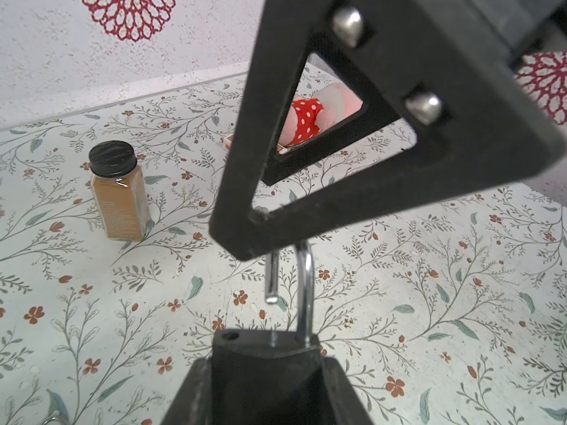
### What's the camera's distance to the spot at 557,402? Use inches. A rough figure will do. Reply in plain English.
It's about 13 in away.

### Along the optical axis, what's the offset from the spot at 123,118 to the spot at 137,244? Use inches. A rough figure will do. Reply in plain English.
That's about -6 in.

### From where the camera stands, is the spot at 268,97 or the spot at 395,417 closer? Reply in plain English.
It's the spot at 268,97.

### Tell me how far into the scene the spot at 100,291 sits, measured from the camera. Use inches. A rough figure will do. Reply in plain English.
The spot at 100,291 sits about 12 in away.

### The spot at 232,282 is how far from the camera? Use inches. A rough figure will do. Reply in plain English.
Approximately 14 in.

